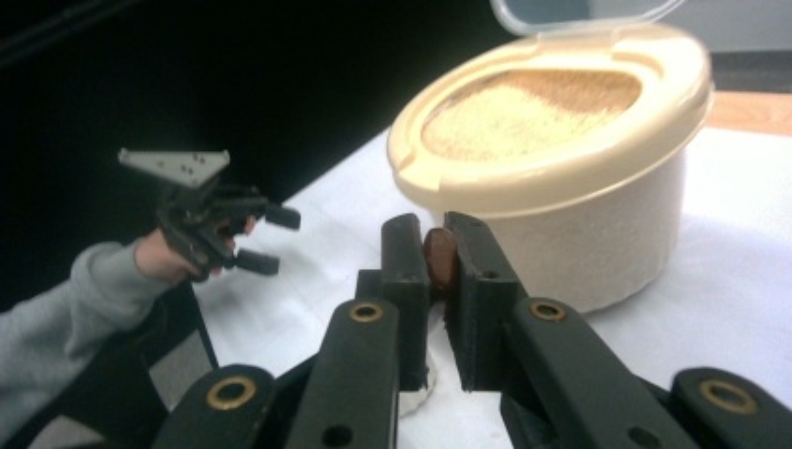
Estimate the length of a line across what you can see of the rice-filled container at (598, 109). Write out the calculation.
True size ≈ 18.7 cm
Opposite edges: (486, 53), (680, 208)
Size in pixels = √((680 - 486)² + (208 - 53)²) = 248 px
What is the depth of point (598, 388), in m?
0.053
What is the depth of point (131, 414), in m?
0.499
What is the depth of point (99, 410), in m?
0.476
